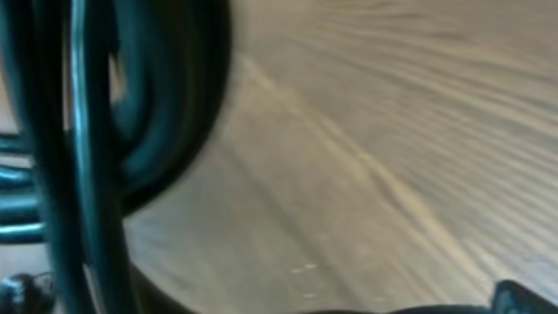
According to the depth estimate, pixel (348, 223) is 35.2 cm from the camera.
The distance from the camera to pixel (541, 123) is 32.1 cm.
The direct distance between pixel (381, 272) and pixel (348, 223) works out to 4.3 cm.
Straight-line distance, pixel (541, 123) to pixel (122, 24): 31.2 cm.
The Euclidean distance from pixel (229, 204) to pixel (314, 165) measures 7.8 cm.
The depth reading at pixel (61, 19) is 7.4 cm.
